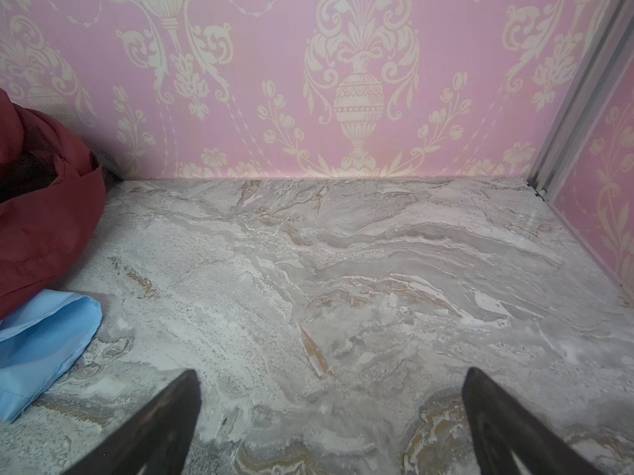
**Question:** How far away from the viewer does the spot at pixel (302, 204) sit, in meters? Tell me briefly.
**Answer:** 0.429 m or so.

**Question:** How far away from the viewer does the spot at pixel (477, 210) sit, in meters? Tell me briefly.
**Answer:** 0.384 m or so.

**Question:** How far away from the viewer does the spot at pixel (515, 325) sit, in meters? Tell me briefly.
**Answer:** 0.255 m or so.

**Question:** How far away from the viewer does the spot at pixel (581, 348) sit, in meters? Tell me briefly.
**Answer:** 0.234 m or so.

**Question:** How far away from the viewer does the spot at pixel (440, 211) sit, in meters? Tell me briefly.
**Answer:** 0.389 m or so.

